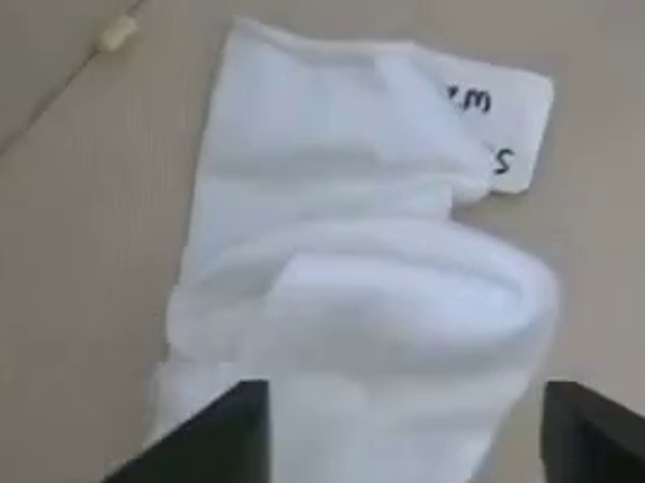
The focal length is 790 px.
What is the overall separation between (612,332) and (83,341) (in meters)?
0.16

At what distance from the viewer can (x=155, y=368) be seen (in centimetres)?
22.9

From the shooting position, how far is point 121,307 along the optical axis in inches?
9.06

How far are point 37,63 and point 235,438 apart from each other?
0.17 metres

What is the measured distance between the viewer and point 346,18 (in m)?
0.25

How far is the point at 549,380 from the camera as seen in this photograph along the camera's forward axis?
0.23 meters

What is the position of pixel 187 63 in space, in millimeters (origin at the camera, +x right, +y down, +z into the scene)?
(-41, -54, 245)

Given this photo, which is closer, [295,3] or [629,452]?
[629,452]

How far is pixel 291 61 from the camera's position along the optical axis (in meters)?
0.23

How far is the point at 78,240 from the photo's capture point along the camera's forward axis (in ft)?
0.76

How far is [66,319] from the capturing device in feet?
0.75

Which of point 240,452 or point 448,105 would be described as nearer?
point 240,452

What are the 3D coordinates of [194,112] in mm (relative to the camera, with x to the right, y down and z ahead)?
(-39, -39, 242)

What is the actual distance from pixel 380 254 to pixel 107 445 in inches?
3.80

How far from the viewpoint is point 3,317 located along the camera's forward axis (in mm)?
229

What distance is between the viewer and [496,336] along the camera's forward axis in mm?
211

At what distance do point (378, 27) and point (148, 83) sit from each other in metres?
0.07

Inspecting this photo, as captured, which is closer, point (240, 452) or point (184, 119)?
point (240, 452)

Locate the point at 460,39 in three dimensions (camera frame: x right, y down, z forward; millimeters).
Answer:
(43, -62, 247)

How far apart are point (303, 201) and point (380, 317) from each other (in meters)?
0.04

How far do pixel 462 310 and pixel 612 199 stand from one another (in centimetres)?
6.8
